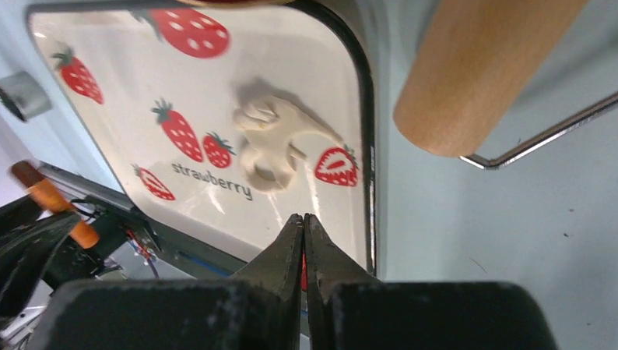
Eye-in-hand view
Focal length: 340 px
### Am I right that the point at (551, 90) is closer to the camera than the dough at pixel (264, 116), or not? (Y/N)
Y

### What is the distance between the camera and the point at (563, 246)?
Looks like 0.173 meters.

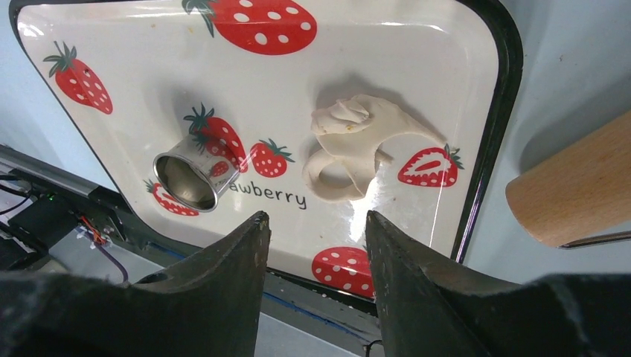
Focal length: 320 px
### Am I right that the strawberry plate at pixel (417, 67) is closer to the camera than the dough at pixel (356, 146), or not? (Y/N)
Y

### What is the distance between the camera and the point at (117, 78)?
Looks like 0.258 meters.

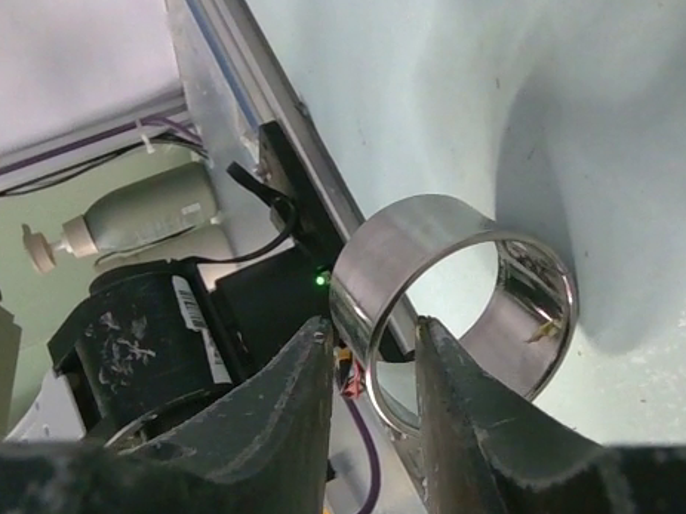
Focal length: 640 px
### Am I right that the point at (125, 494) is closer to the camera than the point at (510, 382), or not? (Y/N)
Y

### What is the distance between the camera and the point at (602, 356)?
Looks like 0.167 meters.

